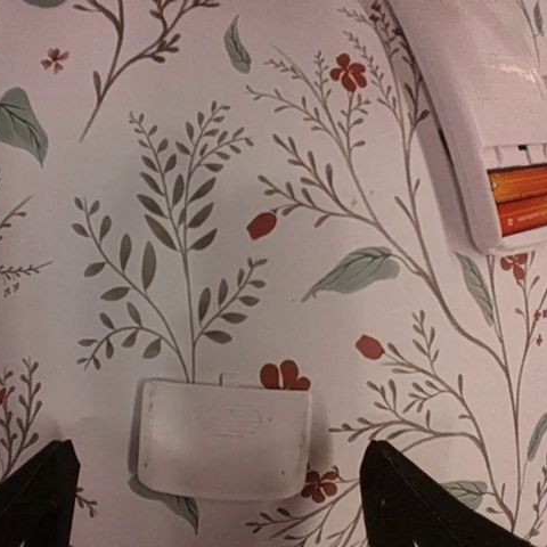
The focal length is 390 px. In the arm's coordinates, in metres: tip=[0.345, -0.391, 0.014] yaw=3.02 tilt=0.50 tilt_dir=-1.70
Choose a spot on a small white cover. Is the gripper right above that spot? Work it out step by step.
Small white cover: at (214, 443)
Spot straight below the gripper: (218, 447)
Gap right in the picture ≈ 0.000 m
Gap up in the picture ≈ 0.001 m
Picture right, in the arm's axes = (cos(yaw), sin(yaw)) = (cos(3.02), sin(3.02)) = (-0.993, 0.121)
Picture up, in the arm's axes = (-sin(yaw), cos(yaw)) = (-0.121, -0.993)
Move = gap right × picture right + gap up × picture up = 0.000 × (-0.993, 0.121) + 0.001 × (-0.121, -0.993) = (0.000, -0.001) m
Goal = tip + move = (0.345, -0.391) + (0.000, -0.001) = (0.345, -0.392) m
Length of the move = √(0.000² + (-0.001)²) = 0.001 m
Lined up (within 0.02 m)? 0.001 < 0.02, so yes
